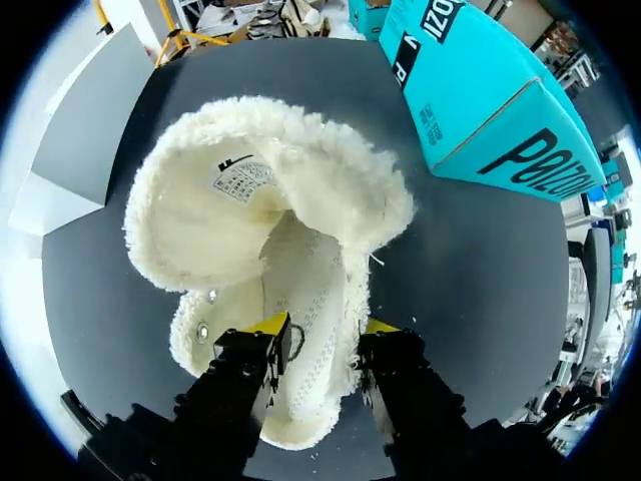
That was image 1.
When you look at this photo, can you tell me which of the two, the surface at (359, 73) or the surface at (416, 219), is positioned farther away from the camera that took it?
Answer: surface at (359, 73)
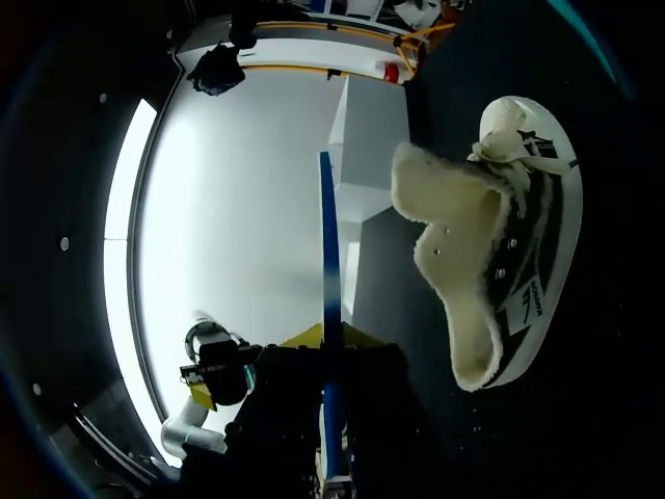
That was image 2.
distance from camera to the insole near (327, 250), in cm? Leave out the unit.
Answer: 11.2
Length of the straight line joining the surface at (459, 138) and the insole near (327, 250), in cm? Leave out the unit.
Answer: 26.5
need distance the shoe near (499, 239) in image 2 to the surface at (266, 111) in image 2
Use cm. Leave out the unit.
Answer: 196.2
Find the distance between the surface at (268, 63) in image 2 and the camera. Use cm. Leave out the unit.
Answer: 157.3
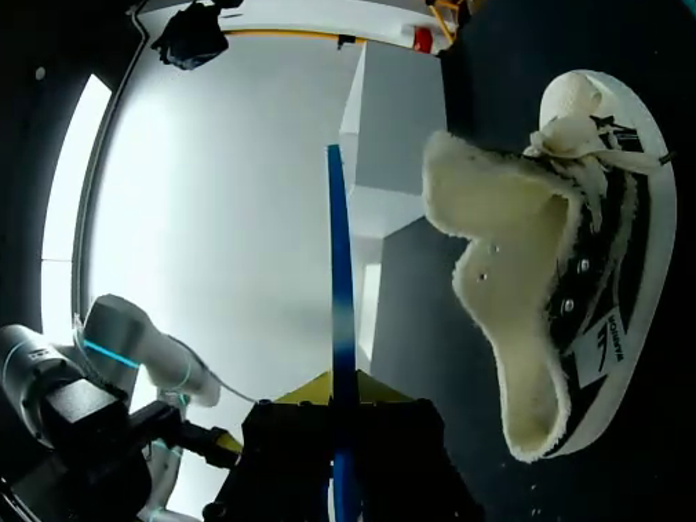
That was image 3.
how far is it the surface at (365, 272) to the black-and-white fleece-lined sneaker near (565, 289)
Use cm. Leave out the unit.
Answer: 148.7
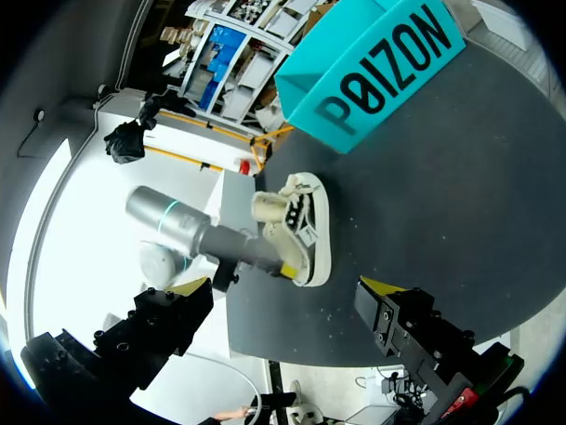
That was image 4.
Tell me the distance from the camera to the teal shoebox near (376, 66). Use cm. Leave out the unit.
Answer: 22.1
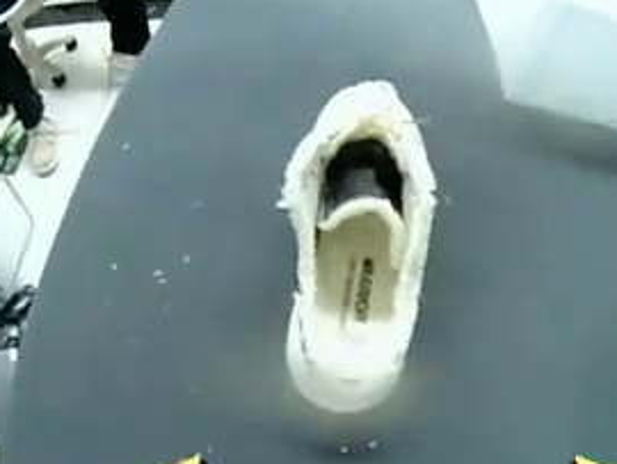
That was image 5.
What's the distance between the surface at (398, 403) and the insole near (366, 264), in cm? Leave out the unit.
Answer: 9.7
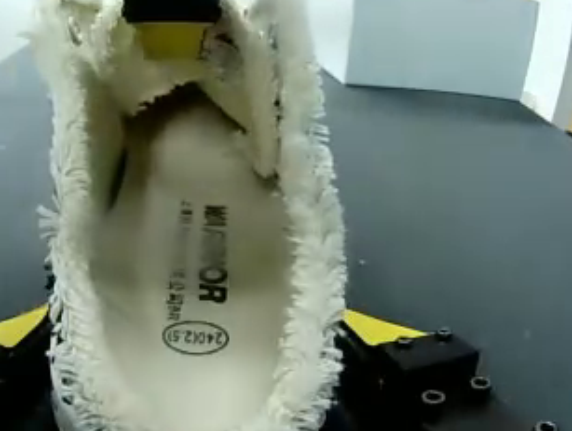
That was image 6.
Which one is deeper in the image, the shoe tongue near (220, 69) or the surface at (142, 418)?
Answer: shoe tongue near (220, 69)
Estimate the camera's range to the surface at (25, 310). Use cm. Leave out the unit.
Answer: 11.4
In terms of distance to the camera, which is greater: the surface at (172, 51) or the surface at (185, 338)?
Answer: surface at (172, 51)
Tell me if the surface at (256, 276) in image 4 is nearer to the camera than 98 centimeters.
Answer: Yes.
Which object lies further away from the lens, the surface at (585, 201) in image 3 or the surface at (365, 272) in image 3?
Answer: surface at (365, 272) in image 3
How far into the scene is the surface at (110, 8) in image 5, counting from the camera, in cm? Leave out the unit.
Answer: 132.7
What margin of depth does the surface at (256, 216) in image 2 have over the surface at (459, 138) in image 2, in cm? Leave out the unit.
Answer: 135.2
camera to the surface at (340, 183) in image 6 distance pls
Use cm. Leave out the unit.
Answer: 21.9
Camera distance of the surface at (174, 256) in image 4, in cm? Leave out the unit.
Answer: 34.7
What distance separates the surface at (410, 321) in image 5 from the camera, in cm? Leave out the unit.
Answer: 28.4
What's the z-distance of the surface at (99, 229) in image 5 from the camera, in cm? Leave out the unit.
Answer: 36.8
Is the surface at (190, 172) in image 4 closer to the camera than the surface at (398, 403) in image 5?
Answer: No.
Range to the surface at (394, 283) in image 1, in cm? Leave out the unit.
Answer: 17.4
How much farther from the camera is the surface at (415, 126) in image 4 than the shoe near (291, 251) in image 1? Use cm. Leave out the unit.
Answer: 9.0
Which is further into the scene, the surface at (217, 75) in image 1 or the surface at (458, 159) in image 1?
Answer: surface at (217, 75) in image 1
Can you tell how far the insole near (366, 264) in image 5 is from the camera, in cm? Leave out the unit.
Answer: 32.7
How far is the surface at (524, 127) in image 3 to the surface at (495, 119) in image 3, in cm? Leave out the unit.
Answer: 5.8
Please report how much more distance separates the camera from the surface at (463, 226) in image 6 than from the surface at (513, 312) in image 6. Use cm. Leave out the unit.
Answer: 4.9
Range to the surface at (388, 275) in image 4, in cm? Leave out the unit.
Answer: 25.7
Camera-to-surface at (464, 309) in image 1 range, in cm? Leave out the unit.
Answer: 17.3
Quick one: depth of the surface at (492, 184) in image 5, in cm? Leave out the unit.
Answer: 41.7
